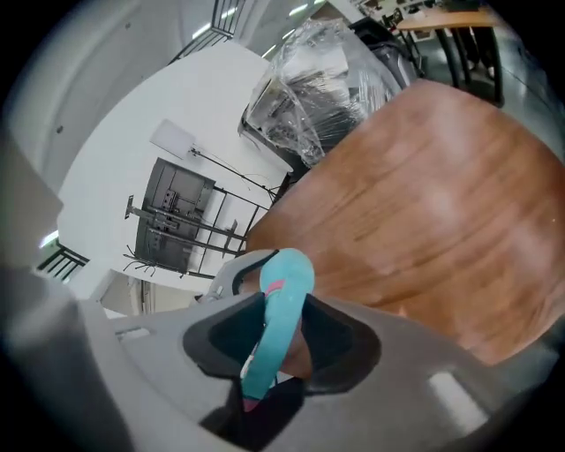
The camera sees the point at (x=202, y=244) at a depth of 127.6 centimetres.
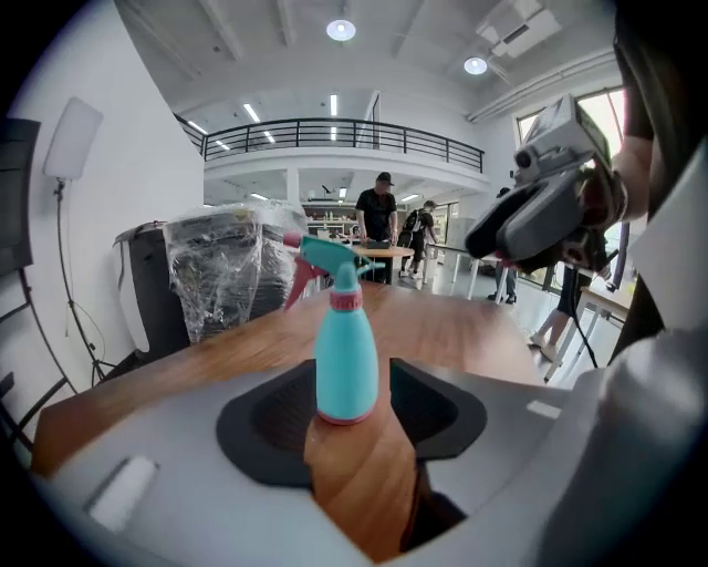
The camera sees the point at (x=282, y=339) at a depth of 30.3 centimetres.
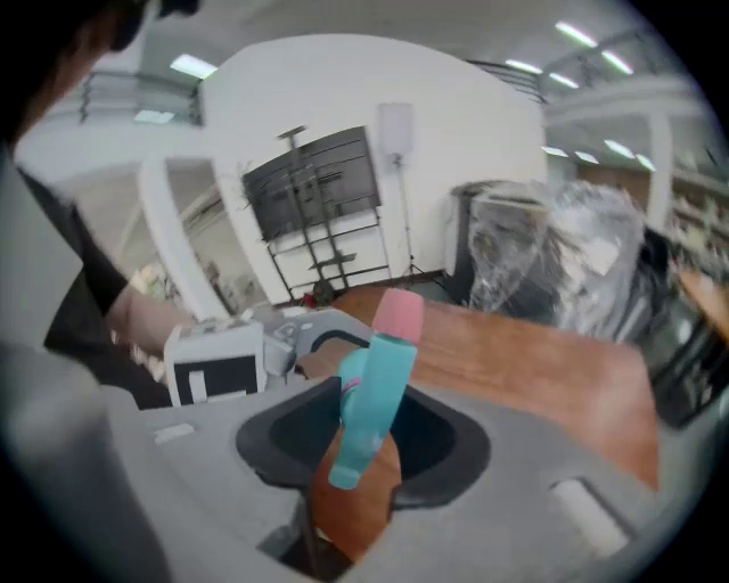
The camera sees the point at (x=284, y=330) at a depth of 13.7 centimetres.
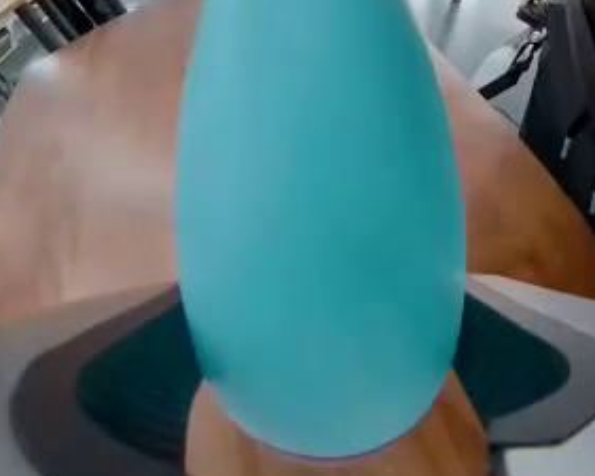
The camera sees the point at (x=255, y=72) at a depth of 6.0 centimetres.
